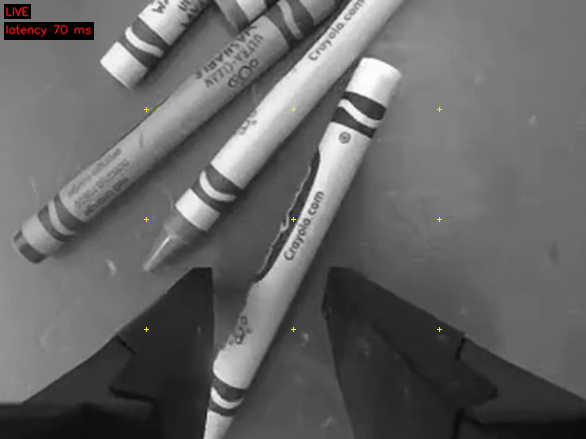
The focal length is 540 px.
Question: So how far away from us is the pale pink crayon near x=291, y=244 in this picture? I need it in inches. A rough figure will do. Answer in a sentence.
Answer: The z-distance from the camera to the pale pink crayon near x=291, y=244 is 4 inches.

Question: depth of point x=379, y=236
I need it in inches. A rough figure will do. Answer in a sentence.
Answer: The camera sees point x=379, y=236 at a depth of 4 inches.

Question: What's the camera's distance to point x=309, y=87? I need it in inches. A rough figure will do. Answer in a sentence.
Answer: The photo places point x=309, y=87 at a depth of 4 inches.

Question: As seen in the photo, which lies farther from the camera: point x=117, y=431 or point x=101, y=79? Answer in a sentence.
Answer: In this photo, of point x=117, y=431 and point x=101, y=79, the more distant one is point x=101, y=79.

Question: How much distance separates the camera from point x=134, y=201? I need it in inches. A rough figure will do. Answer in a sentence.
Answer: The camera sees point x=134, y=201 at a depth of 4 inches.

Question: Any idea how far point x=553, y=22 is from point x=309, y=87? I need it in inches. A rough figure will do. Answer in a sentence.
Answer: The vector from point x=553, y=22 to point x=309, y=87 has a length of 2 inches.

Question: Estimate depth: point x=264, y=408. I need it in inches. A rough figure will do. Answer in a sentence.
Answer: Point x=264, y=408 lies at roughly 4 inches from the camera.

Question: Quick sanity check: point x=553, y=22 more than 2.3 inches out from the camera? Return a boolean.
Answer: True

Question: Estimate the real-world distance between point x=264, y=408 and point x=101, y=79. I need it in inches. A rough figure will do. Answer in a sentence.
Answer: The straight-line distance between point x=264, y=408 and point x=101, y=79 is 3 inches.

